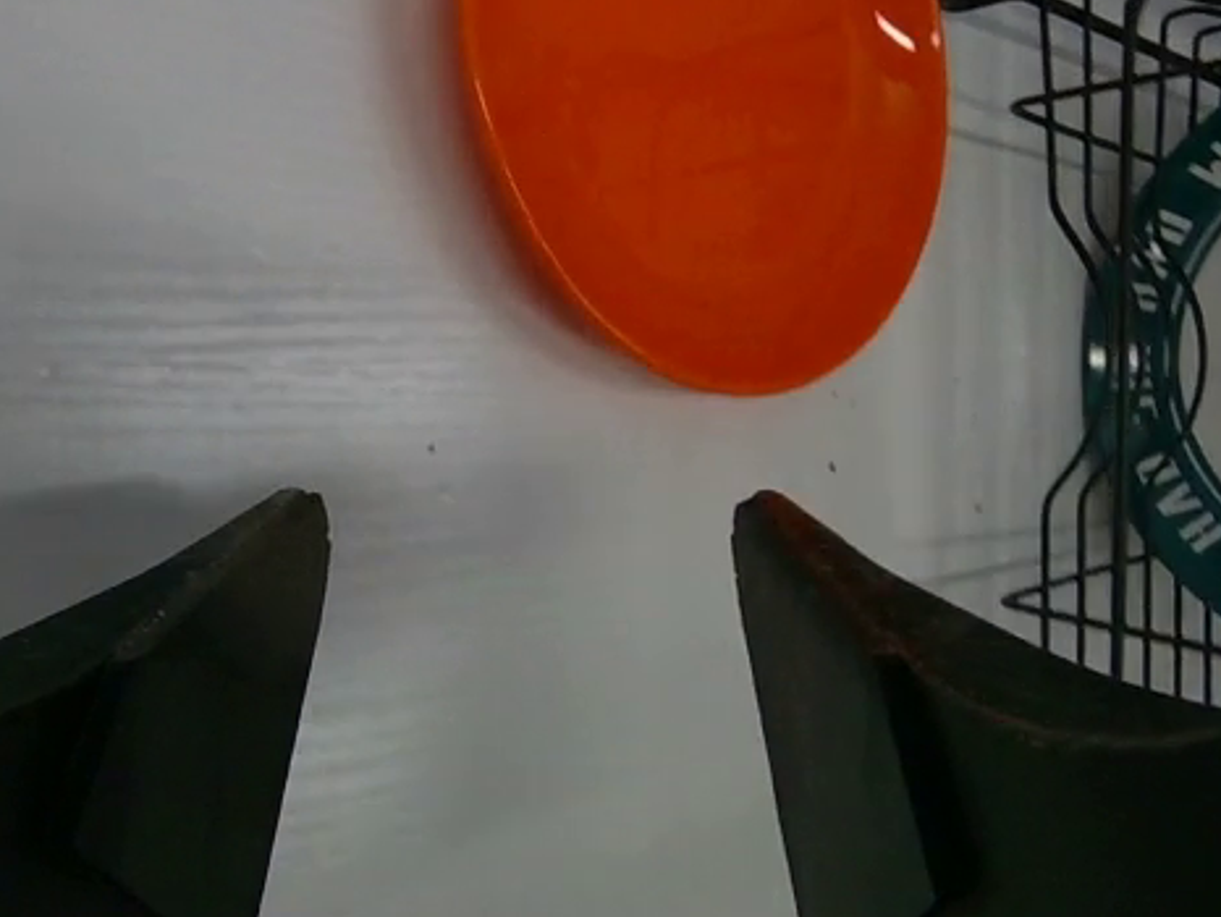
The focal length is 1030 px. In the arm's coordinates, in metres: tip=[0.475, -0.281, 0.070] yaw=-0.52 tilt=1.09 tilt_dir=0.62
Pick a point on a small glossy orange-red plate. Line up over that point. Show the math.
Small glossy orange-red plate: at (700, 19)
Spot straight below the gripper: (383, 502)
Offset right in the image ~ 0.072 m
Offset up in the image ~ 0.104 m
Image right, in the arm's axes = (cos(yaw), sin(yaw)) = (cos(-0.52), sin(-0.52)) = (0.868, -0.497)
Image up, in the arm's axes = (-sin(yaw), cos(yaw)) = (0.497, 0.868)
Move = offset right * image right + offset up * image up = 0.072 * (0.868, -0.497) + 0.104 * (0.497, 0.868) = (0.114, 0.054) m
Target = tip + move = (0.475, -0.281) + (0.114, 0.054) = (0.589, -0.227) m
Length of the move = sqrt(0.114**2 + 0.054**2) = 0.126 m
Already lined up (within 0.02 m)? 0.126 >= 0.02, so no
